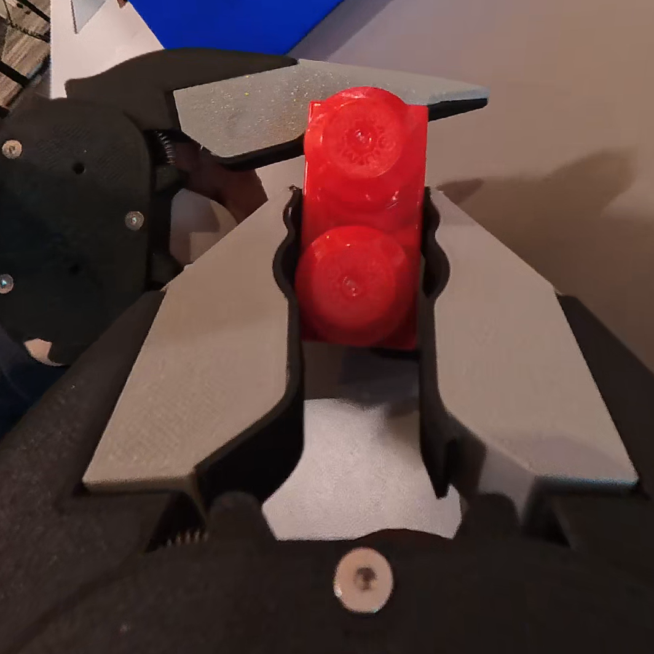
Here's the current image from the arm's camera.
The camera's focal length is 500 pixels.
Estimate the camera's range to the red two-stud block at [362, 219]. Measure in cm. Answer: 11.4 centimeters.
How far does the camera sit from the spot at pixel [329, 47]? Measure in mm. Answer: 309 millimeters.
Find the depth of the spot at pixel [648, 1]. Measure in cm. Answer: 17.8 centimeters.
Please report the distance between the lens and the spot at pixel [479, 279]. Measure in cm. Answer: 9.5 centimeters.
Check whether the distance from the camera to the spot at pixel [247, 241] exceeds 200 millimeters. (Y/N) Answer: N.
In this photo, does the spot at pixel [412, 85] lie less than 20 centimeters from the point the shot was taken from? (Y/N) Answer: Y.
